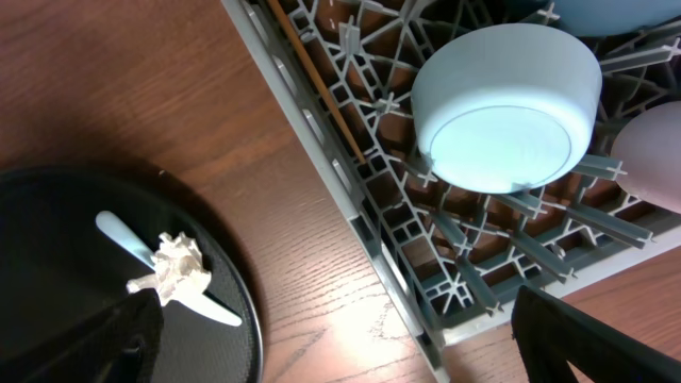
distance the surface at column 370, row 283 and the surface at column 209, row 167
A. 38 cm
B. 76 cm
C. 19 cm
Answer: C. 19 cm
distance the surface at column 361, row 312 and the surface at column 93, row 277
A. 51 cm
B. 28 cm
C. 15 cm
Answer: B. 28 cm
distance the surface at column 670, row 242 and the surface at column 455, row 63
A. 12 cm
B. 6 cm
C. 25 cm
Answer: C. 25 cm
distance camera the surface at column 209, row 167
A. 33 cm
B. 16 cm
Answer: A. 33 cm
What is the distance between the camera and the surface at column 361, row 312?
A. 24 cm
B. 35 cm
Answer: B. 35 cm
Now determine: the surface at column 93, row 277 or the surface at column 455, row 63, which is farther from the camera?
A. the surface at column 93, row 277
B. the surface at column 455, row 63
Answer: A. the surface at column 93, row 277
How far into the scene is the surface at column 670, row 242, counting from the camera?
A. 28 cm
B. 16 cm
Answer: A. 28 cm
